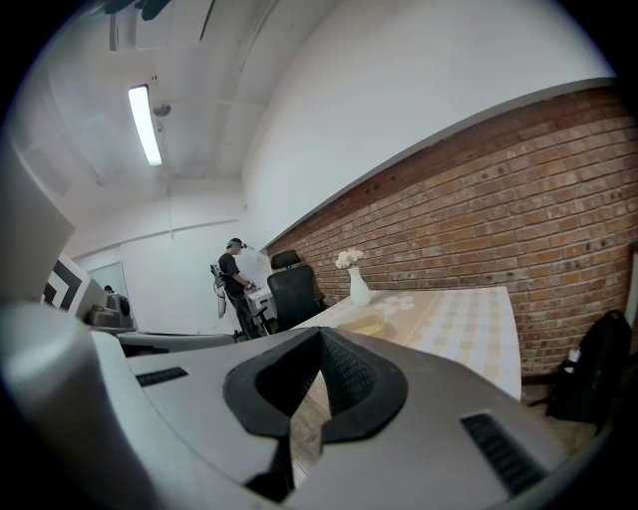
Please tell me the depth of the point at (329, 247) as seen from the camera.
1.39 meters

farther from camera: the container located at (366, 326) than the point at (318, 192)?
no

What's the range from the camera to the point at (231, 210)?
2.74 meters

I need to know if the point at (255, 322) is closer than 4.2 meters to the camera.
yes

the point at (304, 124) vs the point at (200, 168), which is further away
the point at (200, 168)

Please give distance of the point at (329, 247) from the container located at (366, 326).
0.93 meters

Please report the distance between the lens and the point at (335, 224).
1.27 meters

